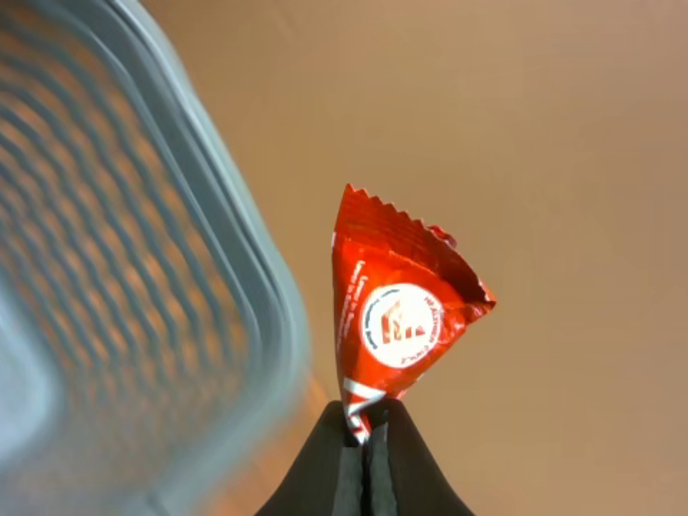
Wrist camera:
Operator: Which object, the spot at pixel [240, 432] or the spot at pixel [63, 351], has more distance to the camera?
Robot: spot at pixel [63, 351]
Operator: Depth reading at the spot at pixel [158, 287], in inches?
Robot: 13.6
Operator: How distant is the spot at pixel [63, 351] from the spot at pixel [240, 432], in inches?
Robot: 8.9
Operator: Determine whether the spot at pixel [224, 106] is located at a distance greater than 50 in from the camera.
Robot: No.
